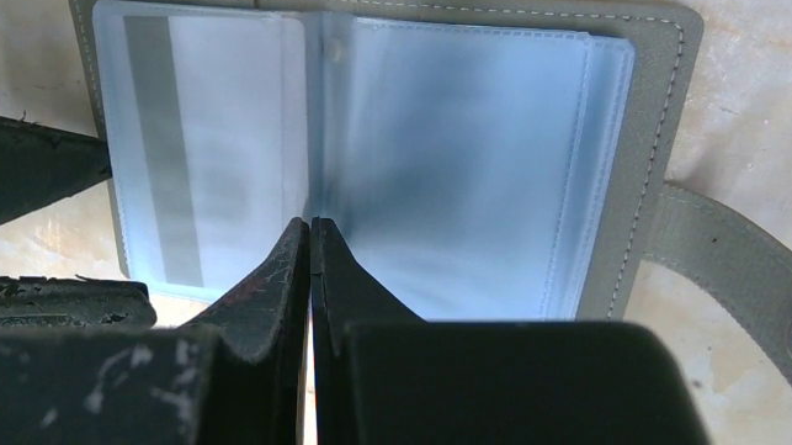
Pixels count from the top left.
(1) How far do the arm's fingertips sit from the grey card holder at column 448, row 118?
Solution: ~0.048 metres
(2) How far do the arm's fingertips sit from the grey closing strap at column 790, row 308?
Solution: ~0.110 metres
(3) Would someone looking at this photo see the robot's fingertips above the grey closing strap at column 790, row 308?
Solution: yes
